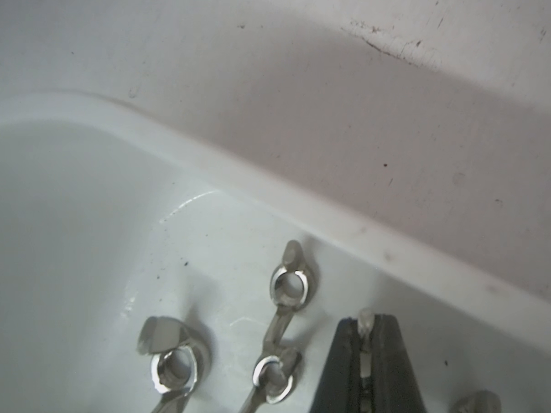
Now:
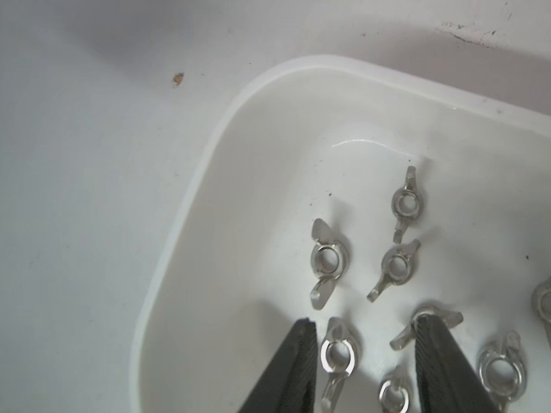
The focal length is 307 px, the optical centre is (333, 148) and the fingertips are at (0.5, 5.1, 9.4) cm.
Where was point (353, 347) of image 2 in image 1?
out of view
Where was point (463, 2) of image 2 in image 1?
out of view
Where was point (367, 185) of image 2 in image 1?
[239, 252]
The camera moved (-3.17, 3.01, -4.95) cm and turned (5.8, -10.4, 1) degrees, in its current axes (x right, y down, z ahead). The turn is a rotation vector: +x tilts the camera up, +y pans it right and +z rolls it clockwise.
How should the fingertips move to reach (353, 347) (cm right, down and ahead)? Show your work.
Same point in image 1: out of view, so can't triangulate
Depth ≈ 14.3 cm
Right of the camera ≈ 0.9 cm
Down from the camera ≈ 8.7 cm
Offset = (right, down, depth) - fingertips = (0.9, 8.7, 14.3) - (0.5, 5.1, 9.4) = (0.4, 3.6, 4.9) cm
Between the fingers? no
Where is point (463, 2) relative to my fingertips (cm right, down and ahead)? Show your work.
Same point in image 1: out of view, so can't triangulate
Depth ≈ 16.7 cm
Right of the camera ≈ 7.1 cm
Down from the camera ≈ -7.4 cm
Offset = (right, down, depth) - fingertips = (7.1, -7.4, 16.7) - (0.5, 5.1, 9.4) = (6.6, -12.5, 7.3) cm
Between the fingers? no
